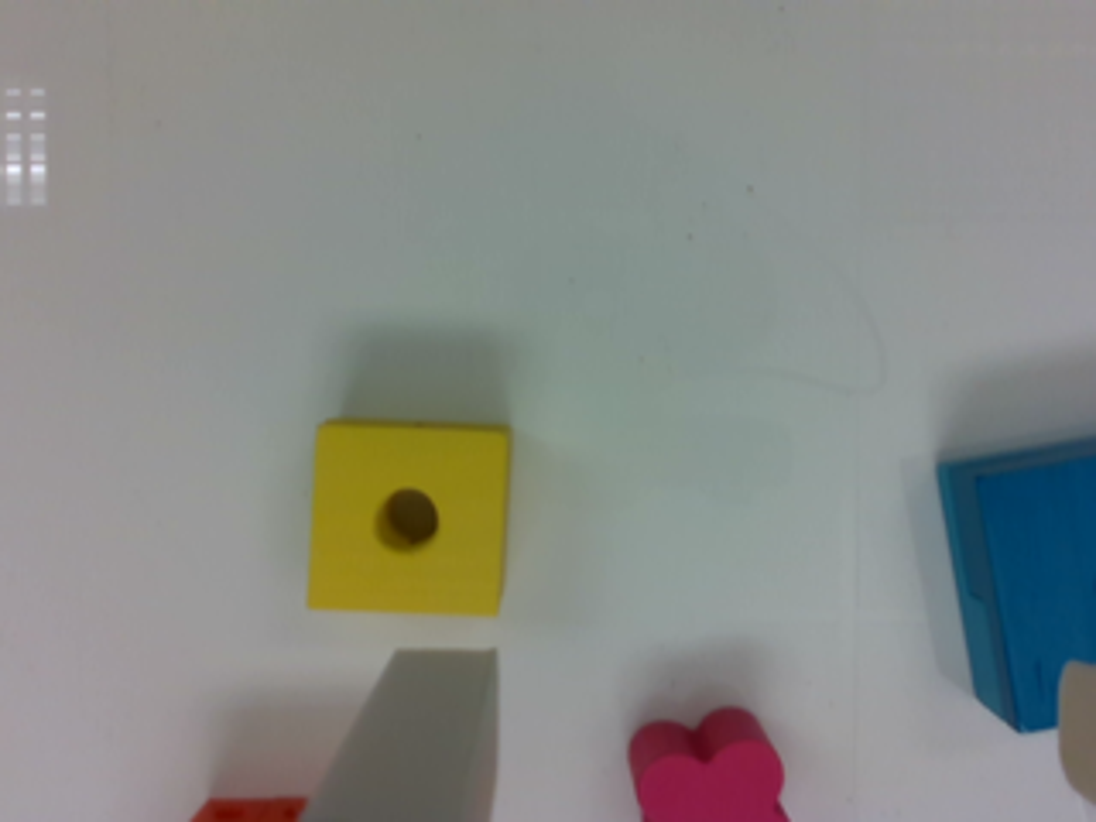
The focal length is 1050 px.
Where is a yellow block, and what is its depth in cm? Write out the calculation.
Position in the image: (409, 505)
Edge pixels: (312, 514), (504, 522)
Span in pixels = √((504 - 312)² + (522 - 514)²) = 192 px
True span ≈ 5.0 cm
Depth = focal length × true span / span in pixels = 1050 × 5.0 / 192 = 27.3 cm
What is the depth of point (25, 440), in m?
0.30
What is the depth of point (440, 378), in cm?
30.1
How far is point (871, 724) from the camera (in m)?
0.31
